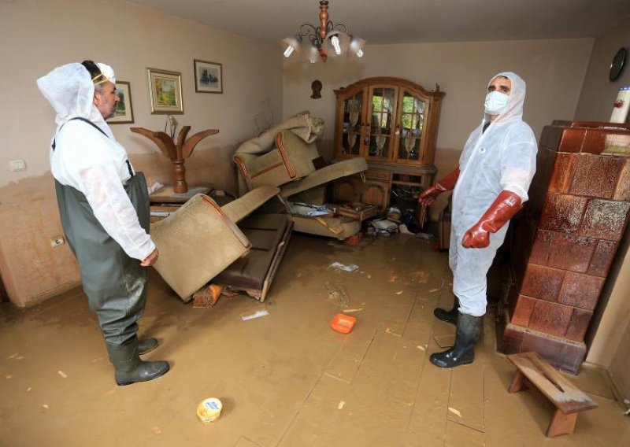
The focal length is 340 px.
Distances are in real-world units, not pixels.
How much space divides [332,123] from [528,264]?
3467 mm

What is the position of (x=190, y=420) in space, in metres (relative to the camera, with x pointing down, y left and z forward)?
(0.95, 0.60, 1.61)

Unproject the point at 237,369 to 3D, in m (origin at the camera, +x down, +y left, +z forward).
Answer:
(0.84, 0.45, 1.93)

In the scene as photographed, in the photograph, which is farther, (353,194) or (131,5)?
(353,194)

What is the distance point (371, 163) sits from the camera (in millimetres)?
4184

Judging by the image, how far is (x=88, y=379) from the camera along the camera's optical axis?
1.83 m

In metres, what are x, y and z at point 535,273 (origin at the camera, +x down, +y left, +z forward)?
(0.28, -1.23, 1.87)

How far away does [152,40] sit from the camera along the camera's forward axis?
2955 mm

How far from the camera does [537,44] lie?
144 inches

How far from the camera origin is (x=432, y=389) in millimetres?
1826

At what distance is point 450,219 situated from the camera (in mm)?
3402

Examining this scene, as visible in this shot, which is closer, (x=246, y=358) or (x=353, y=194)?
(x=246, y=358)

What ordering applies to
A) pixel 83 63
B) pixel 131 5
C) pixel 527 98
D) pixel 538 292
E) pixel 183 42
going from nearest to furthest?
pixel 83 63
pixel 538 292
pixel 131 5
pixel 183 42
pixel 527 98

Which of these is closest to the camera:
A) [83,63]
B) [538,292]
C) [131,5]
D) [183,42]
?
[83,63]

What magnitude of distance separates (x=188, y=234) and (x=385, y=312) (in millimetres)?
1528

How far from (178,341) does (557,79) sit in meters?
4.49

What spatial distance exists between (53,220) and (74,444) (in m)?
1.70

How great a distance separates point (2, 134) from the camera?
85.0 inches

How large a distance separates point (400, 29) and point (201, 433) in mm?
3771

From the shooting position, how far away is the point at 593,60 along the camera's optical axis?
339cm

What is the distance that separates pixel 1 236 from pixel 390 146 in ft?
12.1

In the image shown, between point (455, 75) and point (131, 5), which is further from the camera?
point (455, 75)

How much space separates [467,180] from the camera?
1.82m
